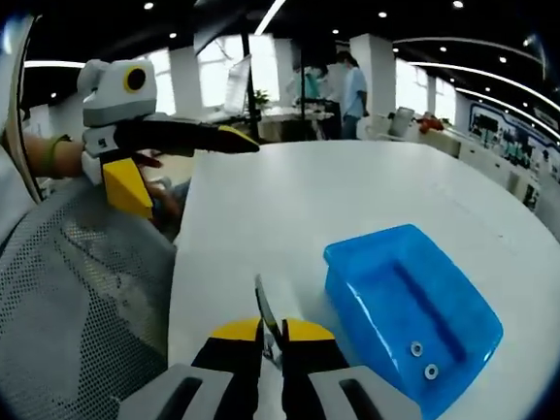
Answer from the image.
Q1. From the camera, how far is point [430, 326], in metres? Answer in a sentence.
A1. In camera coordinates, point [430, 326] has a depth of 0.137 metres.

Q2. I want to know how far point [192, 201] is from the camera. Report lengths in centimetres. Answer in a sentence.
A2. The distance between the lens and point [192, 201] is 36.4 centimetres.

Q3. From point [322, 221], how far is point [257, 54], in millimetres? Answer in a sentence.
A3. distance from point [322, 221] to point [257, 54] is roughly 4395 millimetres

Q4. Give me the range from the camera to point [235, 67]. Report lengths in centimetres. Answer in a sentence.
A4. Point [235, 67] has a depth from the camera of 73.7 centimetres.

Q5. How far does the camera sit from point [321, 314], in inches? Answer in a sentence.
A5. In this image, the depth of point [321, 314] is roughly 6.8 inches.

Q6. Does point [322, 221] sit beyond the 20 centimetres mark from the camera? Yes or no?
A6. yes

